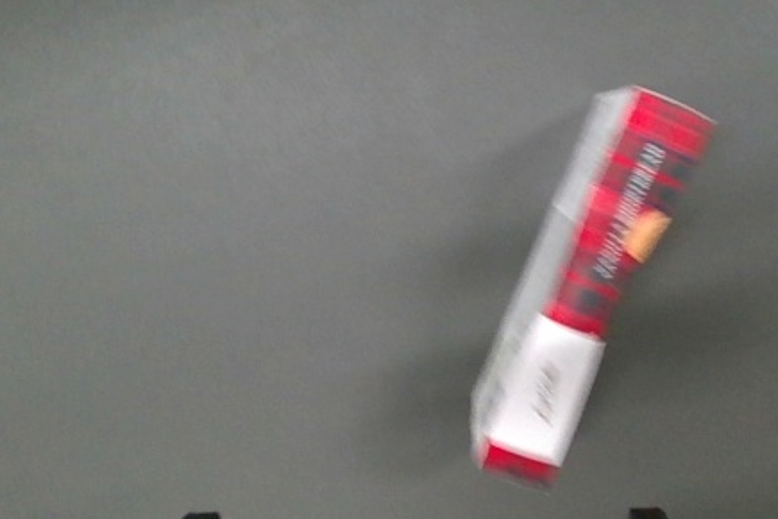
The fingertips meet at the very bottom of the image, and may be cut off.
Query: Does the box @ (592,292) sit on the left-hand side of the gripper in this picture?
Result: no
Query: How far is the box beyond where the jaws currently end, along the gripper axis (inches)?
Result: 7.5 inches
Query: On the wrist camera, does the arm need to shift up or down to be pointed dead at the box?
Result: up
